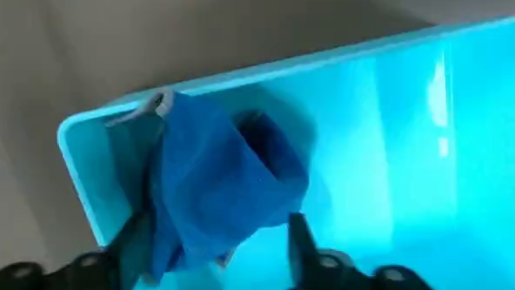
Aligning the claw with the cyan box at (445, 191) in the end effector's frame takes 21.4 centimeters to the right and 4.7 centimeters down.
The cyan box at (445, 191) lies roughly 28.4 centimeters from the fingertips.
